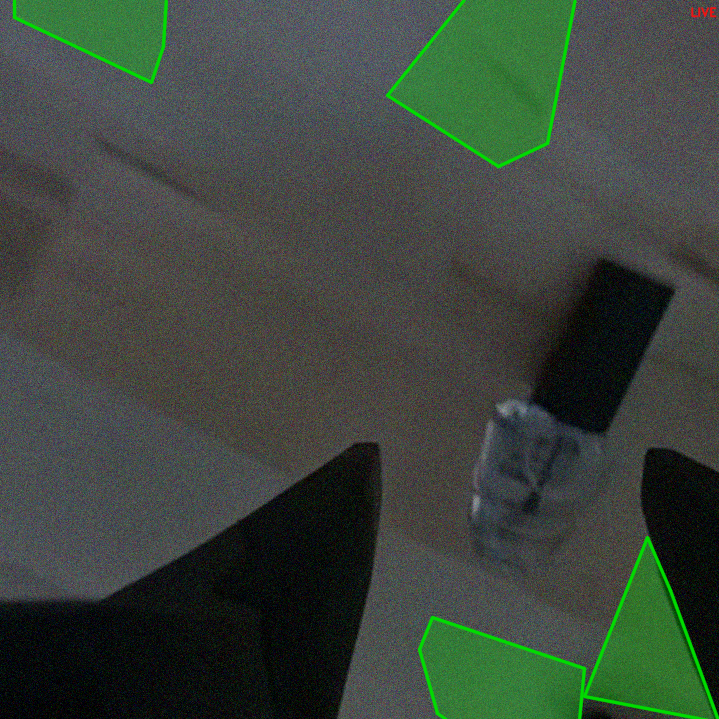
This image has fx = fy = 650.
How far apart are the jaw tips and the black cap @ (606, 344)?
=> 3.3 cm, roughly.
